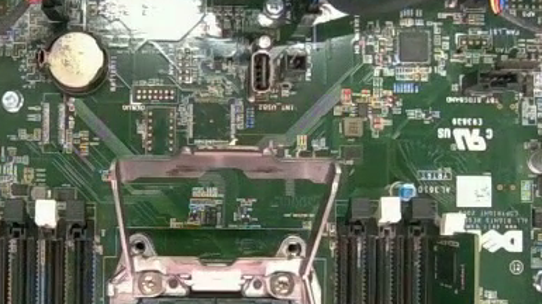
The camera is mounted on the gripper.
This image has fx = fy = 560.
> To hold on to the part of the green circuit board located at 169,30 with a single half-width crop, which side should I cut away, right or left?
right
> Explaining to a person looking back at the camera: is the socket on their right or left relative to the coin battery located at 76,61?
left
> If the screen darkens row by row starting at the top, which of the socket or the coin battery located at 76,61 goes dark first?
the coin battery
> If the green circuit board located at 169,30 swapped spots with whatever lies at the centre of the frame, would the green circuit board located at 169,30 head left or right?
right
> Suppose the coin battery located at 76,61 gets towed away from the socket. Which side of the coin battery located at 76,61 is at the back, right or left?
right
> Suppose a haze effect is added that grows stronger toward the top of the picture; which of the coin battery located at 76,61 or the socket looks hazier?
the coin battery
